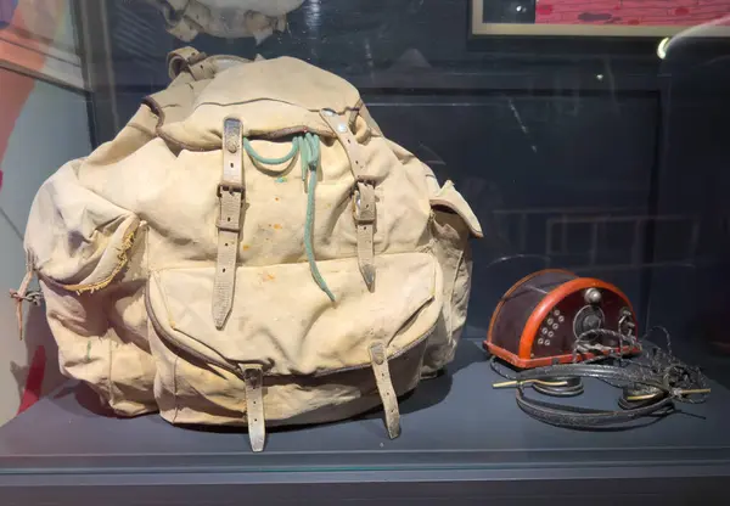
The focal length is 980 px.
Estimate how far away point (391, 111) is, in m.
1.500
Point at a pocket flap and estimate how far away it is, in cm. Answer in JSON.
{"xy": [301, 314], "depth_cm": 114.6}
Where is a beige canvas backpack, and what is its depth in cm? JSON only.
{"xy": [252, 253], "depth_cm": 116.1}
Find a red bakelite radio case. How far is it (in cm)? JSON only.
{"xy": [557, 319], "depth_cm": 135.5}
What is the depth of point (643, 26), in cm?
148.2
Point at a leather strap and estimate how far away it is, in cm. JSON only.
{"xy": [228, 220], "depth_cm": 114.0}
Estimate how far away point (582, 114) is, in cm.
153.6
